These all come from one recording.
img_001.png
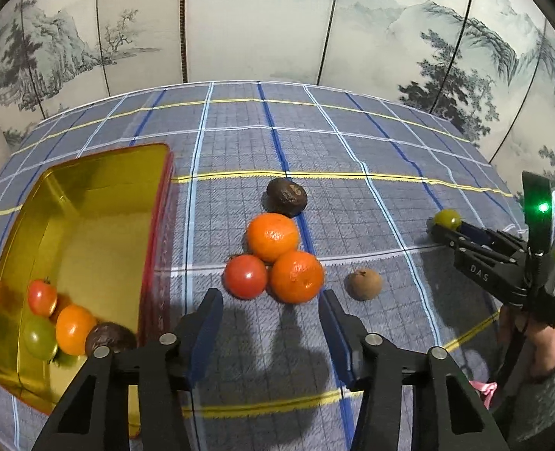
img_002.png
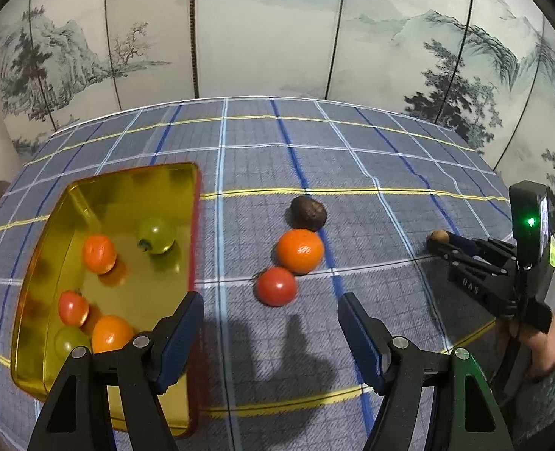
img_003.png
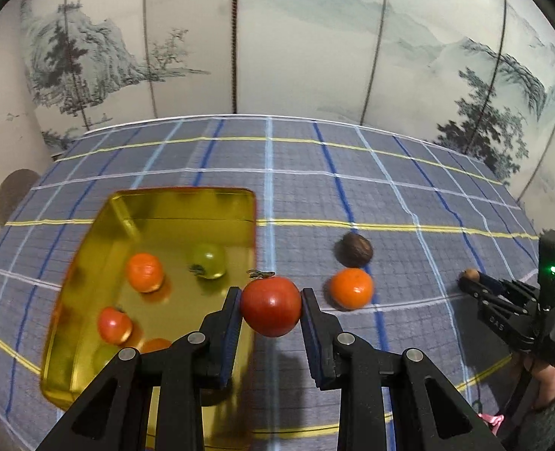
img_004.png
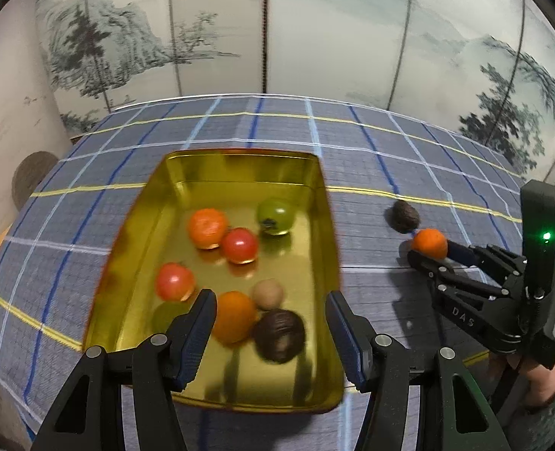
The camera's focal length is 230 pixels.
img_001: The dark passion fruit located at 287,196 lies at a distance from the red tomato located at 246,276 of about 8.1 centimetres.
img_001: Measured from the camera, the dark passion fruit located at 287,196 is 19.8 centimetres away.
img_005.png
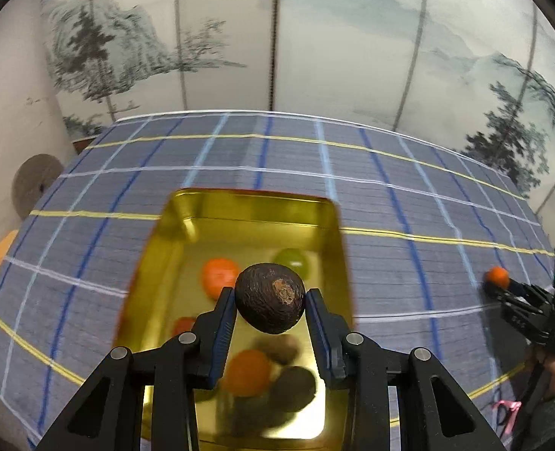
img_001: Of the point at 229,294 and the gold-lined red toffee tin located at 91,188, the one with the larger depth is the gold-lined red toffee tin located at 91,188.
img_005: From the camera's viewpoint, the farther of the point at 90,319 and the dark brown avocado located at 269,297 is the point at 90,319.
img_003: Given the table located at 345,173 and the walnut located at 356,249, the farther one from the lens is the table.
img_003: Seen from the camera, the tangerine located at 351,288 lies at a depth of 18.6 centimetres.
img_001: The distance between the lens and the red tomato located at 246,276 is 15.0 centimetres.
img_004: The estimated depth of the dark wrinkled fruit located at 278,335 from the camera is 14.2 centimetres.
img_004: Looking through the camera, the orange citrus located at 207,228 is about 19.7 centimetres away.
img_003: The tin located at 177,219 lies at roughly 26.1 centimetres from the camera.
